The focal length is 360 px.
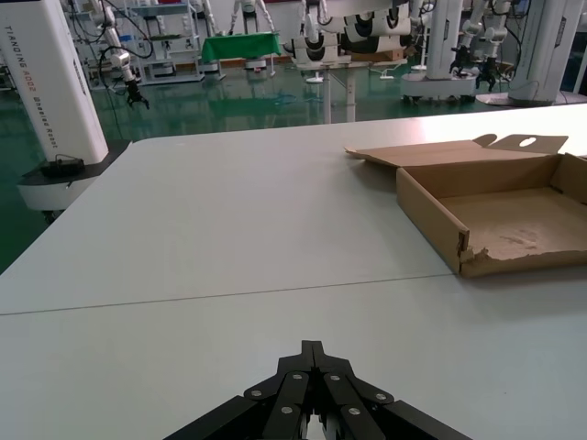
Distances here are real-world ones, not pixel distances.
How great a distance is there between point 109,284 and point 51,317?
0.062 meters

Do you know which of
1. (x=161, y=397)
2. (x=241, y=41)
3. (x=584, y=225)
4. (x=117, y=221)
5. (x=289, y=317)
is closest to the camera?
(x=161, y=397)

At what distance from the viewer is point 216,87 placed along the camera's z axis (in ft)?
15.321

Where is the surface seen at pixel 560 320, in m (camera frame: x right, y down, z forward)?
(0.233, 0.088, 0.307)

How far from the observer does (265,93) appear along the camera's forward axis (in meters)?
4.221

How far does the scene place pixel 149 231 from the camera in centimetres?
49.3

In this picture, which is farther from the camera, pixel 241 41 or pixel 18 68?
pixel 241 41

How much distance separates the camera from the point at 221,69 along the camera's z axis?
523.5cm

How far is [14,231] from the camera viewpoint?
78.04 inches

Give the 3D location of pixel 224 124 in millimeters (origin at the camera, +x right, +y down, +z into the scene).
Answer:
(-615, -867, 3316)

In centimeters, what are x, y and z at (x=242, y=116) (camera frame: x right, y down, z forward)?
(-46.6, -97.6, 346.2)

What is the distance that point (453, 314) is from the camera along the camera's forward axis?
1.055 ft

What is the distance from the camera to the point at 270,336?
1.041ft

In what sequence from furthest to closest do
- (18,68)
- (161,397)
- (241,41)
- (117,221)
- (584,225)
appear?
(241,41) → (18,68) → (117,221) → (584,225) → (161,397)

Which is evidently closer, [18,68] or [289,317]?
[289,317]

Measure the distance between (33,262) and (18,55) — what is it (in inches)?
64.27

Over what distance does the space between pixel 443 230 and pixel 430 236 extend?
1.43 inches

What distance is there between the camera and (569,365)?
0.888ft

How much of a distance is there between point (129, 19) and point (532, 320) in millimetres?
5311

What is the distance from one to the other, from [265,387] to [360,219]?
0.381 metres

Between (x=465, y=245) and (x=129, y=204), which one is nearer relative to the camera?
(x=465, y=245)

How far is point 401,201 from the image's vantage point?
0.488 metres

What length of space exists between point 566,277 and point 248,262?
1.078 feet
